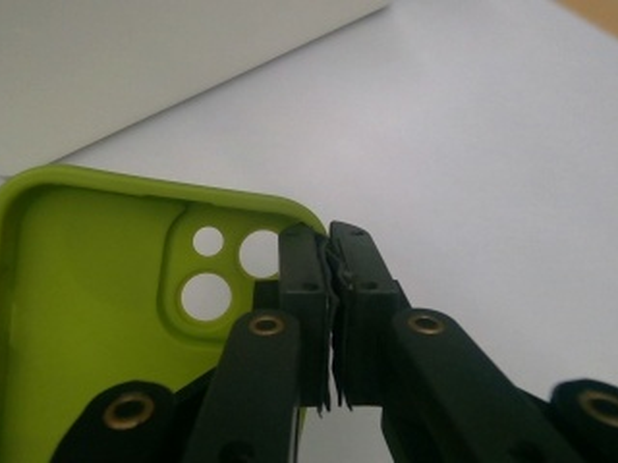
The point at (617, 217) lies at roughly 22 cm from the camera.
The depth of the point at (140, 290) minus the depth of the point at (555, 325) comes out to -10 cm.
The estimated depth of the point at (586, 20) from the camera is 29 cm.
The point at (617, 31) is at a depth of 32 cm.
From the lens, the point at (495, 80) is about 26 cm away.
